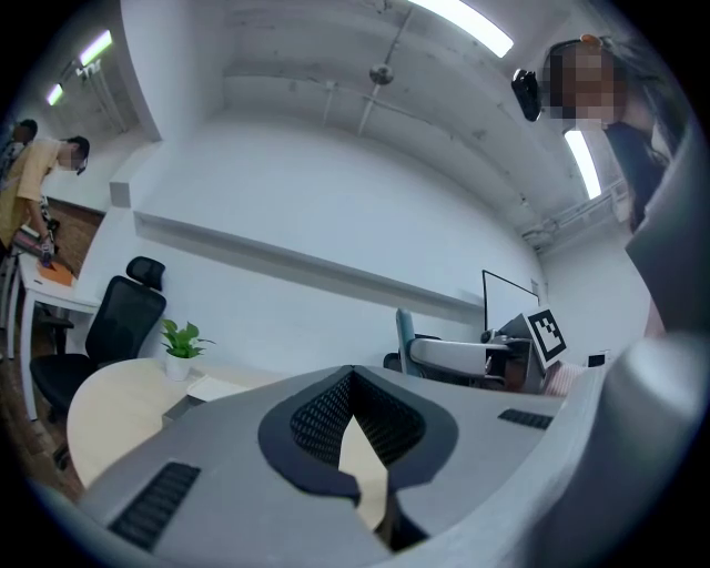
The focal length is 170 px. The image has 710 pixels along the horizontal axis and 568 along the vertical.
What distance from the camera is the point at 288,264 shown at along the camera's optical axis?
3.606 ft

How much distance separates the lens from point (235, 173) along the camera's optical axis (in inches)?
39.78

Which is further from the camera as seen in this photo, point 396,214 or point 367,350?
point 396,214

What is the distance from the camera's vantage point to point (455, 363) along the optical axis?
13.1 cm

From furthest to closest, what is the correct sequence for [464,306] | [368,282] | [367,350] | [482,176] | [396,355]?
[482,176], [464,306], [368,282], [367,350], [396,355]

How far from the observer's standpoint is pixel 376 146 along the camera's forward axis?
1540 mm

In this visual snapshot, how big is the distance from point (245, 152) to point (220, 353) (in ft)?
5.190

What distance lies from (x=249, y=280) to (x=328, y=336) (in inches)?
25.39

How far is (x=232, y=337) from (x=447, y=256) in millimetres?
1746

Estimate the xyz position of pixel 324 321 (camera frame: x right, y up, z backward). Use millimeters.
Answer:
(-182, -263, -1071)

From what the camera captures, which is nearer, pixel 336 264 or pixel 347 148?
pixel 336 264

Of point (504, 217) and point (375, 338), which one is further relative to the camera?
point (504, 217)

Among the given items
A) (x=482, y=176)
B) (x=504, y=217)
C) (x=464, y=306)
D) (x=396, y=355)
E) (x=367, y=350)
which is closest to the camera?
(x=396, y=355)

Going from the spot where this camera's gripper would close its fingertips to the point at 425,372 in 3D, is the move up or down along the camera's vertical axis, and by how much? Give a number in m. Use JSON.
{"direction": "down", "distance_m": 0.039}

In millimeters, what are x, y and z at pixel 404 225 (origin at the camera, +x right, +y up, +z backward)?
(424, 451, -1294)

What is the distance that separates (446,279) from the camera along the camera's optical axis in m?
1.273

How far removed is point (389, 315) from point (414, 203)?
3.422 feet

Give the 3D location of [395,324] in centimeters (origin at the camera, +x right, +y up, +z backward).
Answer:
(31.9, -32.2, -119.3)

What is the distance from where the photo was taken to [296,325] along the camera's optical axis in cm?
101.7

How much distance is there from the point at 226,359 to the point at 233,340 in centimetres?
13.5

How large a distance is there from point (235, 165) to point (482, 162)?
258.7 cm

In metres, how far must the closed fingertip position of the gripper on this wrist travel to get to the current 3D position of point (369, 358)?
1.091

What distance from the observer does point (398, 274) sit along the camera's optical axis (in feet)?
3.747

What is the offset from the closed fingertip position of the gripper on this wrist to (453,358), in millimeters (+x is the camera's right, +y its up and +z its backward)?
(85, -19, -23)

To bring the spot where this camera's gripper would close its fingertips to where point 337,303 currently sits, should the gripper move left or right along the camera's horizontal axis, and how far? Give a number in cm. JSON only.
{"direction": "left", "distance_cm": 10.6}

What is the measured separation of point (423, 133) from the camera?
140.4 centimetres

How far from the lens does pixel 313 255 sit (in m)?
1.001
